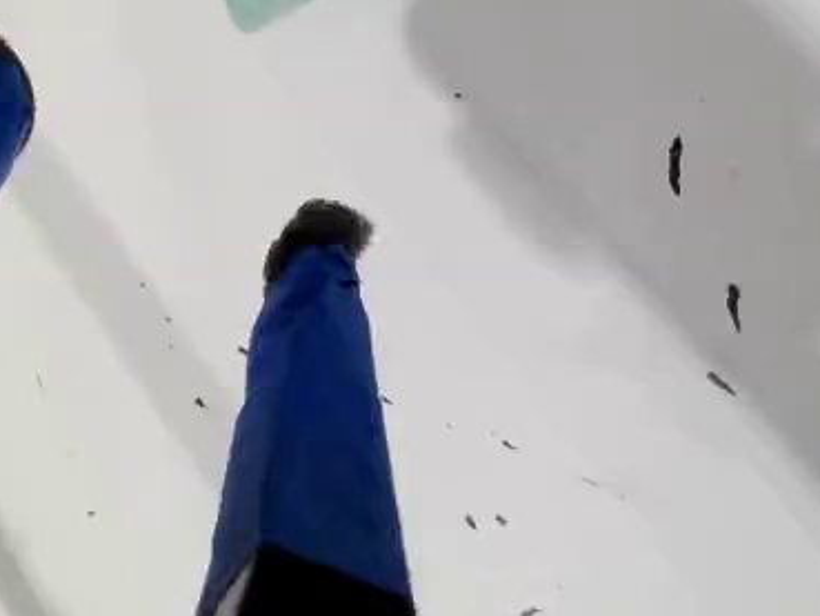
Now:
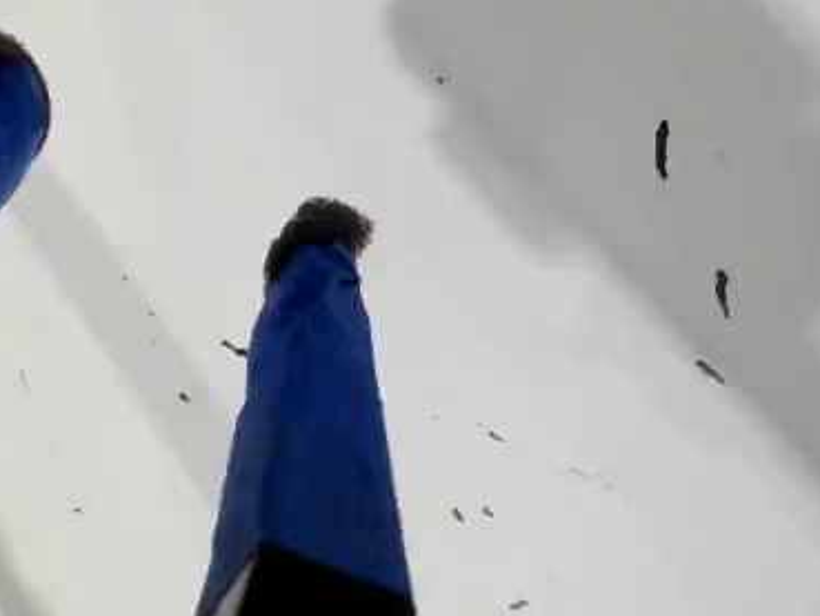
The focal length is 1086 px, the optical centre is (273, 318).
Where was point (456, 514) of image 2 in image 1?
[469, 522]
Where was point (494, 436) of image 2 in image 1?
[508, 445]
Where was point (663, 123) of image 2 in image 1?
[676, 139]
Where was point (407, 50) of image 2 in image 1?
[425, 62]
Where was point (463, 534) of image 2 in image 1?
[474, 541]
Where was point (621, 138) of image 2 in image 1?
[635, 155]
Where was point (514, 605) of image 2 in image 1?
[525, 613]
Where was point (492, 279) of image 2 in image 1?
[506, 288]
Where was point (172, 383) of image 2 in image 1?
[188, 389]
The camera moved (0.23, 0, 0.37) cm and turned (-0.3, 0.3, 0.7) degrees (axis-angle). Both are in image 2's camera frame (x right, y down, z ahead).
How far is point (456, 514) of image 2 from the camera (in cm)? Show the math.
In image 1: (469, 522)
Lens distortion: small
Corrected for the turn = (469, 522) rotated by (0.3, -0.3, -0.7) degrees = (465, 514)
Shift in x = 465 - 456 = 9 px, too small to triangulate
Depth ≈ 28.2 cm
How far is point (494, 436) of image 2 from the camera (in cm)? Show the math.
In image 1: (508, 445)
Lens distortion: small
Corrected for the turn = (508, 445) rotated by (0.3, -0.3, -0.7) degrees = (503, 436)
Shift in x = 503 - 494 = 9 px, too small to triangulate
Depth ≈ 26.5 cm
